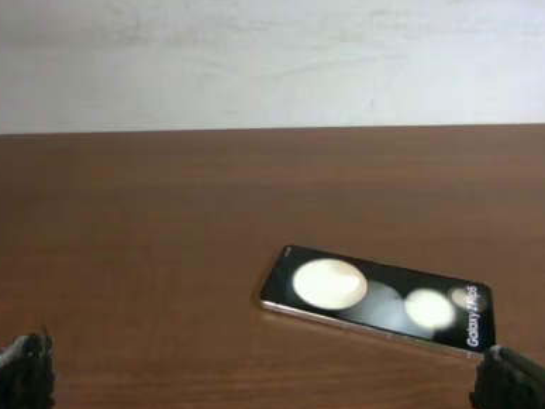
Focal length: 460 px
Estimate depth: point (61, 54).

22.6 inches

Estimate depth: point (51, 388).

3.8 inches

Estimate depth: point (410, 406).

10.7 inches

Estimate depth: point (251, 129).

24.6 inches

Estimate depth: point (390, 102).

23.8 inches

Estimate depth: point (106, 240).

16.5 inches

does point (31, 78) exceed 50 inches in distance from the camera
Reply YES or NO.

NO

Give me the direct distance from point (410, 406) to point (390, 102).

16.8 inches

